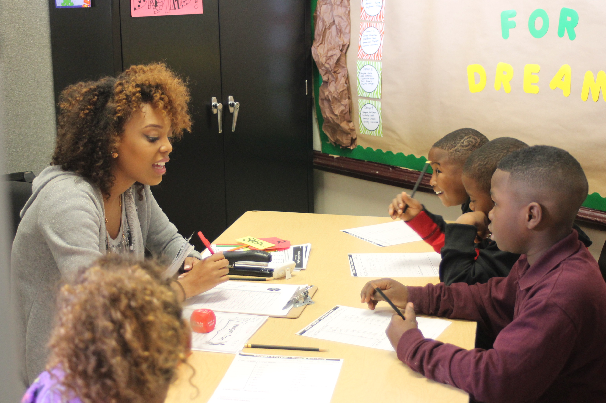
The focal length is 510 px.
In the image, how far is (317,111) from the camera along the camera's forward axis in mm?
3125

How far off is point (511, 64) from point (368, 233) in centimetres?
102

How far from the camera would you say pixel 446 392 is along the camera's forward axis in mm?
888

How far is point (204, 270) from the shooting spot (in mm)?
1289

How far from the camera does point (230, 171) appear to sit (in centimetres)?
274

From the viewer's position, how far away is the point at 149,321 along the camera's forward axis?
0.55 metres

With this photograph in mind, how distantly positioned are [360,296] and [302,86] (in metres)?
1.96

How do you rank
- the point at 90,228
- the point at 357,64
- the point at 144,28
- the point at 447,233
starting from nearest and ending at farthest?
1. the point at 90,228
2. the point at 447,233
3. the point at 144,28
4. the point at 357,64

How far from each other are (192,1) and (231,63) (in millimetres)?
357

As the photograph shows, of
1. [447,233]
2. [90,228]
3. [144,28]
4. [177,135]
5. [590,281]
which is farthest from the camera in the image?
[144,28]

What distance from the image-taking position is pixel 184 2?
236 centimetres

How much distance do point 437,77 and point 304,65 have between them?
0.84 m

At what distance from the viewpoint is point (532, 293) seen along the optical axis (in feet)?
3.21

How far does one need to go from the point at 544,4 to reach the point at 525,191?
138 centimetres

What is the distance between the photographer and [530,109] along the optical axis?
2.16 metres

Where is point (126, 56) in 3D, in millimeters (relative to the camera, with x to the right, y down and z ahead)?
(-768, -631, 2225)

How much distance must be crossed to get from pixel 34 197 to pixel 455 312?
1.05 metres

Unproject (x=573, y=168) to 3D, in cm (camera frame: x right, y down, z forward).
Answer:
(54, -6, 102)

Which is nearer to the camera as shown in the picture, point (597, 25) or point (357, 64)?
point (597, 25)

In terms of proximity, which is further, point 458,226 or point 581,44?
point 581,44

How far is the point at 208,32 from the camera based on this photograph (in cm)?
249

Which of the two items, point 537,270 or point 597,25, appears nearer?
point 537,270

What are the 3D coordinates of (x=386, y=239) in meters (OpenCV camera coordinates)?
(0.29, 0.13, 1.79)
